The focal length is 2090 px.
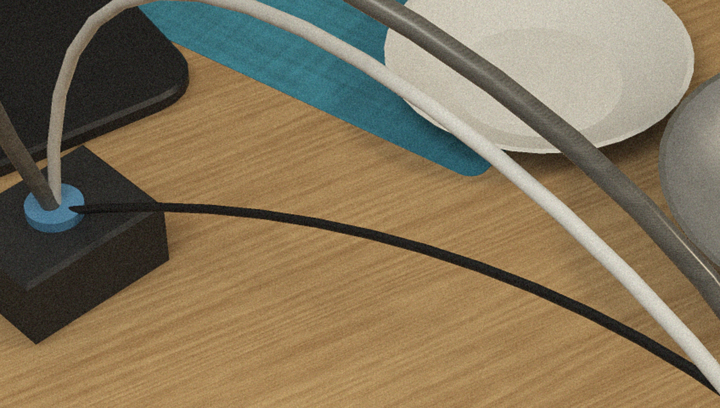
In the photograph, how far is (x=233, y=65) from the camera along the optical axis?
3.371 ft

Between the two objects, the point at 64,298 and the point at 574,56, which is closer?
the point at 64,298

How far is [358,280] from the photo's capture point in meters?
0.92

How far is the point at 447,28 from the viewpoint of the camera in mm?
1028

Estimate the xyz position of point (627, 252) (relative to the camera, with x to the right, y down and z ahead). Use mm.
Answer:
(119, 21, 928)

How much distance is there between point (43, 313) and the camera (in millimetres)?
882

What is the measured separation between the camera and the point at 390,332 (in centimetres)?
89.4

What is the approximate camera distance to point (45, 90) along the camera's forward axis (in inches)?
39.38

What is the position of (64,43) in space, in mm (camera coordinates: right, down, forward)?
(-145, -79, 1026)

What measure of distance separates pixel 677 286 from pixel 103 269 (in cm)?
25.0

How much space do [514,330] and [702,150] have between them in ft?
0.42

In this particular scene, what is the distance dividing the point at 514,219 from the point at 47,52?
0.819 ft

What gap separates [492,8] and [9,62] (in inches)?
9.42

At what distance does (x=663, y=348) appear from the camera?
67.7 cm

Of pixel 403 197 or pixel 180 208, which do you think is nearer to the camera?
pixel 180 208

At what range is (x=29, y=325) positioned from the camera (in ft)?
2.90

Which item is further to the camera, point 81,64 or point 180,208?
point 81,64

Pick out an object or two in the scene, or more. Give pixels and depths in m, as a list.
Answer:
- plate (558, 61): 1.019 m
